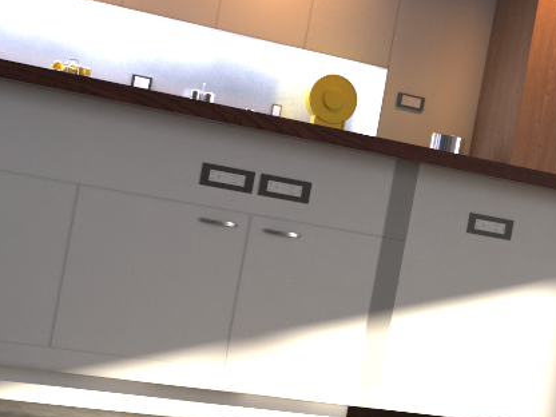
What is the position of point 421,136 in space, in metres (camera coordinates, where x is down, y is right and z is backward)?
(-0.40, 0.81, -6.62)

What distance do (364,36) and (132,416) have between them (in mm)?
3407

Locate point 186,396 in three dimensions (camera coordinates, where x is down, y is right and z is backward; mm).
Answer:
(582, -279, -3715)

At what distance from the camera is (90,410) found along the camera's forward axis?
11.8 feet

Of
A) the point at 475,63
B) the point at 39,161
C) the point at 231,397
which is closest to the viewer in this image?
the point at 39,161

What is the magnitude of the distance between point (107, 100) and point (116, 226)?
0.37 m

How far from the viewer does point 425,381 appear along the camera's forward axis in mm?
3848

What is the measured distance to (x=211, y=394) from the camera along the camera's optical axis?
3735 mm

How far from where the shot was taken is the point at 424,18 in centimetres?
659

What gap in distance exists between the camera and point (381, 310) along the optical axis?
3795 millimetres

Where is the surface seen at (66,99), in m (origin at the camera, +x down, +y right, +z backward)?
(-0.31, -0.60, -3.53)

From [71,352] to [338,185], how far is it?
949mm

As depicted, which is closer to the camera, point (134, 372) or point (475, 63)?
point (134, 372)

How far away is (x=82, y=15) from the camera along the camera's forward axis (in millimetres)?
6378

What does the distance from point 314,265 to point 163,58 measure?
3.01m

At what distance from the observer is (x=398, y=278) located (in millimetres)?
3807

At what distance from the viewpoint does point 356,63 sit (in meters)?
6.58

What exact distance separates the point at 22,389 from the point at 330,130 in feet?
3.90

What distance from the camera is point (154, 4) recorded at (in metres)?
6.23

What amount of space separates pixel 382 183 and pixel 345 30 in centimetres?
285

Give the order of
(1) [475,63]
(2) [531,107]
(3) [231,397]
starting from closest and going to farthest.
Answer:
(3) [231,397], (2) [531,107], (1) [475,63]

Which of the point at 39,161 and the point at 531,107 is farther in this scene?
the point at 531,107

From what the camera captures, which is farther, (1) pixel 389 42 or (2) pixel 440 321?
(1) pixel 389 42
